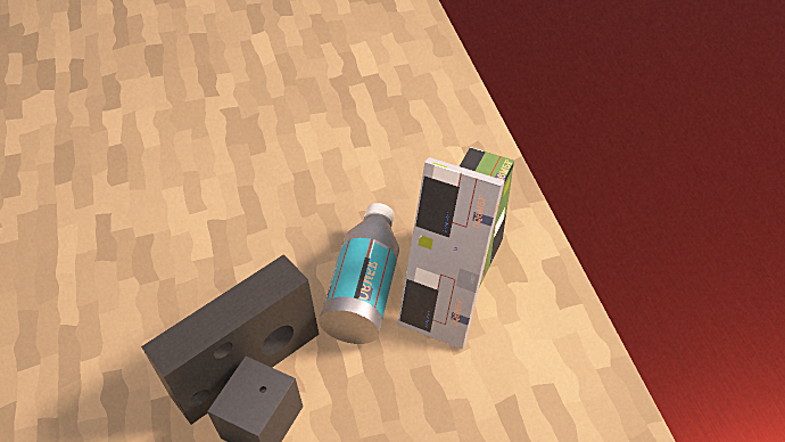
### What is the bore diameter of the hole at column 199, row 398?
0.8 in

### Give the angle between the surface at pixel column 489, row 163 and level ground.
0 deg

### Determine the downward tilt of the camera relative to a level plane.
50 deg

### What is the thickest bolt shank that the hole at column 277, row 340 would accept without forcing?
1.4 in

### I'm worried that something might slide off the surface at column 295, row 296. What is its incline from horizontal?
89 deg

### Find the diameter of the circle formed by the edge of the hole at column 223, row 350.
0.7 in

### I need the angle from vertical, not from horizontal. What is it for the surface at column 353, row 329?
0 deg

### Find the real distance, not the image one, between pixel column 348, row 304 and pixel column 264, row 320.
3.1 in

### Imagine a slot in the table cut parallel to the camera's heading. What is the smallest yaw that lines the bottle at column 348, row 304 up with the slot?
13 deg

